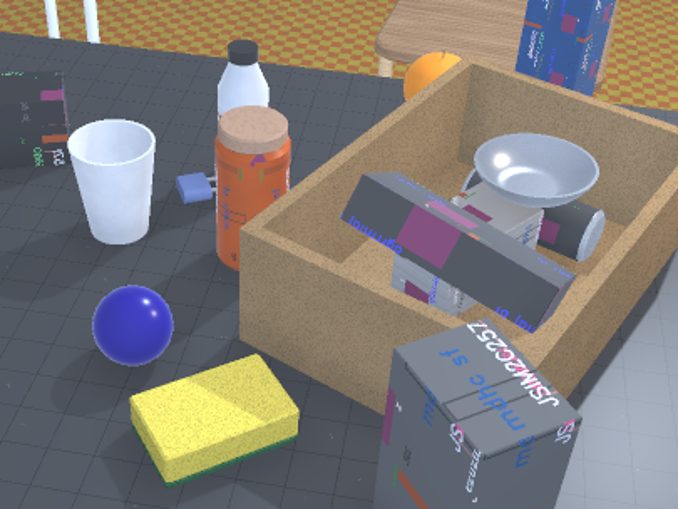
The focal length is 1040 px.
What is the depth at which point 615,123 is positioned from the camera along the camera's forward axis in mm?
1011

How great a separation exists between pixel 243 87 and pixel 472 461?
20.70 inches

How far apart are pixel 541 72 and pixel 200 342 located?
481mm

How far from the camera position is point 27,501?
0.747 metres

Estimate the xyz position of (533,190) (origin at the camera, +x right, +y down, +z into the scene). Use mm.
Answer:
(179, -59, 969)

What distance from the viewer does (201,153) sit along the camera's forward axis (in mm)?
1129

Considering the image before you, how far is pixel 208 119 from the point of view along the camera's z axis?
118.4 centimetres

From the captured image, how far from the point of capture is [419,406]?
64.8 cm

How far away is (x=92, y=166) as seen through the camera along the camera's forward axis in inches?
36.46

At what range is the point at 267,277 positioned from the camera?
2.740 feet

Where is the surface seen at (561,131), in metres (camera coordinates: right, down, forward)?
(0.221, -0.122, 1.048)

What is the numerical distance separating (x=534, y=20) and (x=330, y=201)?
0.333 metres

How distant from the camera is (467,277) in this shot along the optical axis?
2.631 ft

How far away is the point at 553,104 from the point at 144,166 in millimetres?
405

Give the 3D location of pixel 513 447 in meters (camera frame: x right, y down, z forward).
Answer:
(0.101, 0.113, 0.603)

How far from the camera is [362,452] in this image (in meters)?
0.805
